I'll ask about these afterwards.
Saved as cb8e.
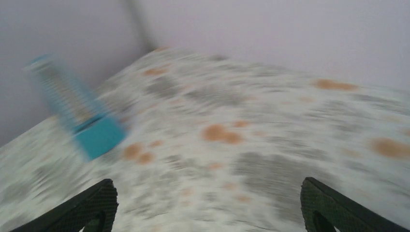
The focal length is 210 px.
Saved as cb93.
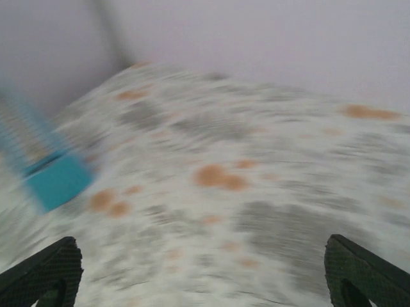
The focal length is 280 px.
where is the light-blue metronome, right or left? Left.
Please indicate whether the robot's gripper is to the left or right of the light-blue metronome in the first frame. Right.
